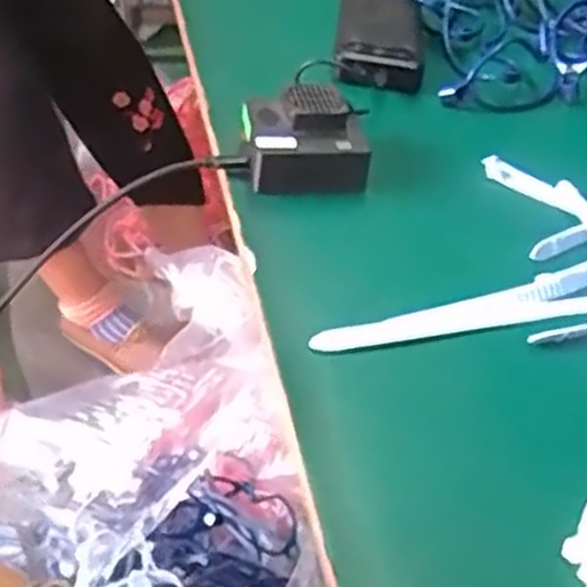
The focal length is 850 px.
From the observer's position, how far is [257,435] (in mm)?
837

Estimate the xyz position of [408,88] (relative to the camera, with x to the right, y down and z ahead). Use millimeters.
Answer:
(95, -171, 692)

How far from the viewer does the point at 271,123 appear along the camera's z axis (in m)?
0.570

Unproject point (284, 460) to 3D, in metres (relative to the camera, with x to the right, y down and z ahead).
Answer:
(-0.009, 0.163, 0.855)

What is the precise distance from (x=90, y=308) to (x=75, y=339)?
0.314 ft

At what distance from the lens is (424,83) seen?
68.8cm

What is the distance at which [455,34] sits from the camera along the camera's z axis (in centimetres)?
75.0

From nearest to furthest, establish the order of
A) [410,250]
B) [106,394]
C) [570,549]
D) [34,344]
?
1. [570,549]
2. [410,250]
3. [106,394]
4. [34,344]

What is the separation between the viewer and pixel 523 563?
41.9 cm

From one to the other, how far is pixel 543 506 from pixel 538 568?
3.0 centimetres

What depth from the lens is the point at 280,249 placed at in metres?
0.520

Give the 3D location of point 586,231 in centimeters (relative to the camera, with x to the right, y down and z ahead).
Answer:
(19.0, -4.1, 55.0)

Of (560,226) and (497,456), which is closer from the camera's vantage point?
(497,456)

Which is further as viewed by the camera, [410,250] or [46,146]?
[46,146]

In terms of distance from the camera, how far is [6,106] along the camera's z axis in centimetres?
120.9

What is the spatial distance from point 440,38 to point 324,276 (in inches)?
14.22

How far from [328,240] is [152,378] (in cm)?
36.0

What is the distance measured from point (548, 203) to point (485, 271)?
0.104 metres

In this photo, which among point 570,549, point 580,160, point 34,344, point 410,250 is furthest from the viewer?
point 34,344

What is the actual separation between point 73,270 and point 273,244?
81.6cm

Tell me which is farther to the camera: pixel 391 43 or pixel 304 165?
pixel 391 43

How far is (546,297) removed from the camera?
508 millimetres

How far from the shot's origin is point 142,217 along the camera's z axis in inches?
64.05
